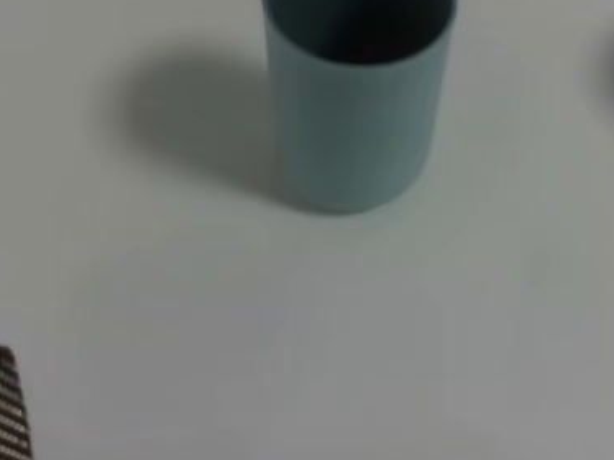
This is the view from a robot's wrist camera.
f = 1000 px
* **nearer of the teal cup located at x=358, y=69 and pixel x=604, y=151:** teal cup located at x=358, y=69
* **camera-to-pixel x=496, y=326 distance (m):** 0.36
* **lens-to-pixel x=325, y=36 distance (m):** 0.38
